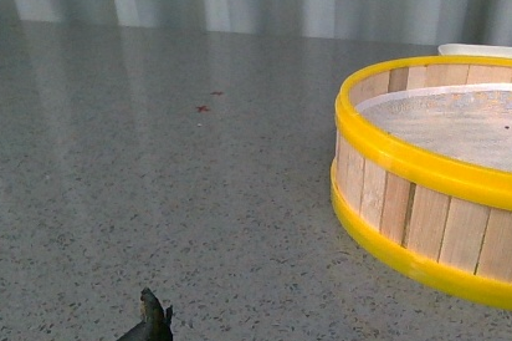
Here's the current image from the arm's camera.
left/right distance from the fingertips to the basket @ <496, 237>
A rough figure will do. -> right: 6cm
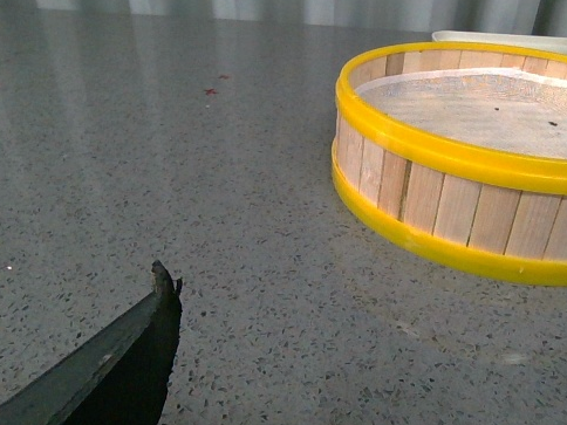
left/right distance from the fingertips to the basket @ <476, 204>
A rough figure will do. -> right: 6cm
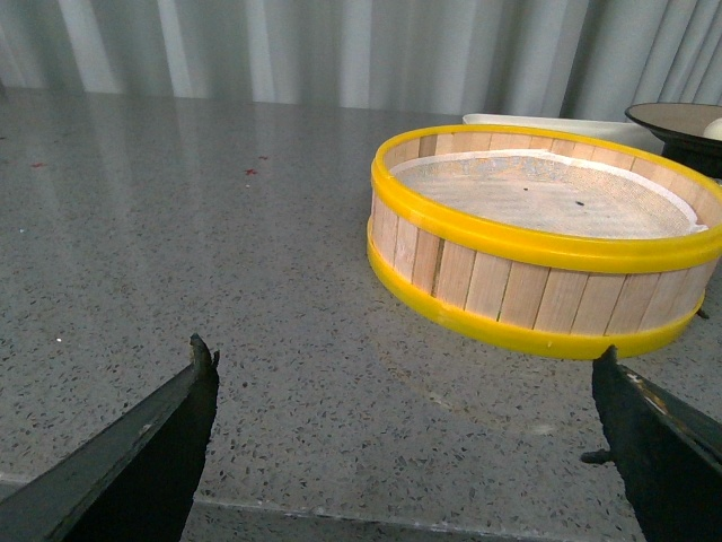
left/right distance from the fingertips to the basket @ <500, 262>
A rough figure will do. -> right: 6cm
